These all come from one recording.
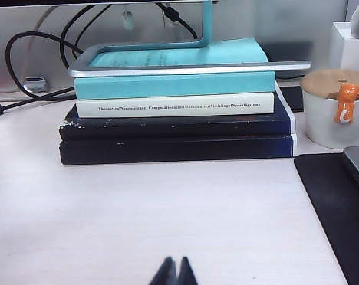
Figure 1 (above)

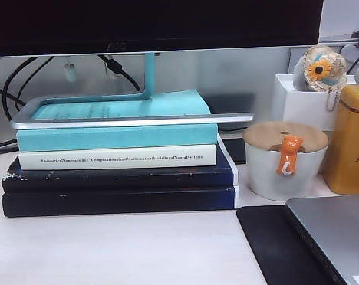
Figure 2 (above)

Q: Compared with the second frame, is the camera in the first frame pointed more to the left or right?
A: left
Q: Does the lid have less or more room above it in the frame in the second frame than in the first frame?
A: more
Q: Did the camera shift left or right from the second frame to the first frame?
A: left
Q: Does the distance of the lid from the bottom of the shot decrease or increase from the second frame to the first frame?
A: increase
